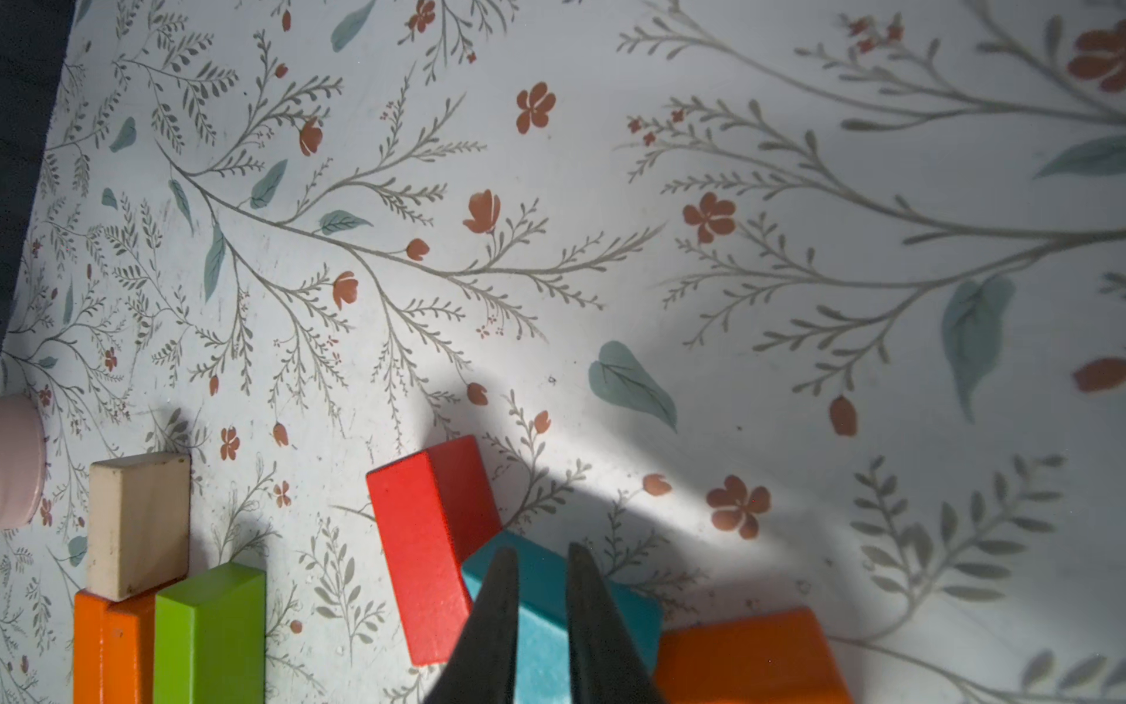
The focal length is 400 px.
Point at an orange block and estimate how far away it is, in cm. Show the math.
Location: (749, 659)
Opposite edges: (658, 655), (833, 655)
Size in pixels = 833 − 658 = 175 px
True size ≈ 4.3 cm
Distance from the camera = focal length × true size ÷ size in pixels = 400 × 4.3 ÷ 175 = 9.8 cm
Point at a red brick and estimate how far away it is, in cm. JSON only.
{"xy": [427, 549], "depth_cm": 12.1}
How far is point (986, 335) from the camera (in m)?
0.10
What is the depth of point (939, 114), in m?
0.10
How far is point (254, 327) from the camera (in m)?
0.20
